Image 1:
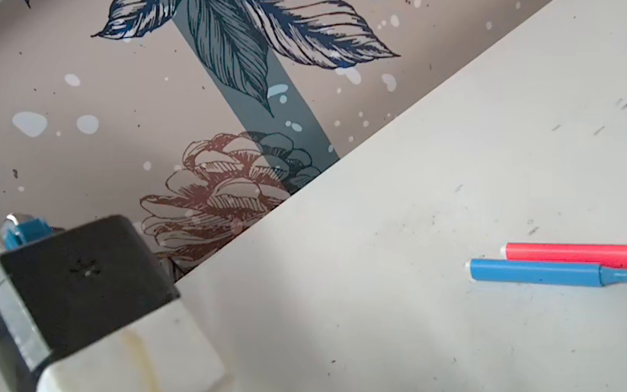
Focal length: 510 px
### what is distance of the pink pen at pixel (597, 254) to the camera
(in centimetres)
35.1

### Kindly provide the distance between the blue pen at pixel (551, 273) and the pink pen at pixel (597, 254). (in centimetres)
3.2

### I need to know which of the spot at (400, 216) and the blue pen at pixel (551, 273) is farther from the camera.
spot at (400, 216)

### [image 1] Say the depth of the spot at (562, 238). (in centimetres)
39.2

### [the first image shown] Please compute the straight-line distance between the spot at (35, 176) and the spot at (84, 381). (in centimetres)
61.7

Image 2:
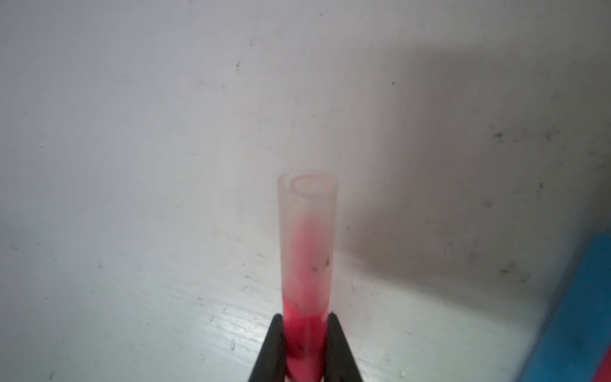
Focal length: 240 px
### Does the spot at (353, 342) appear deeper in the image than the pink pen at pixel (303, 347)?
Yes.

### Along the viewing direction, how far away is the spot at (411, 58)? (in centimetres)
11.4

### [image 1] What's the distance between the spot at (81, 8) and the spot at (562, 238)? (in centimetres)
53.7

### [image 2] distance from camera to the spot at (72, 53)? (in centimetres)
17.8

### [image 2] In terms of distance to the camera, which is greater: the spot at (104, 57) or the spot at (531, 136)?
spot at (104, 57)

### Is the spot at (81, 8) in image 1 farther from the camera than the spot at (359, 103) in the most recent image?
Yes.

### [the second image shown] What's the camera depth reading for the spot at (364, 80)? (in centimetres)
12.0

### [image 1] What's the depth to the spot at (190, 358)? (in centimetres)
10.1

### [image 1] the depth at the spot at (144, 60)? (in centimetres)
61.4

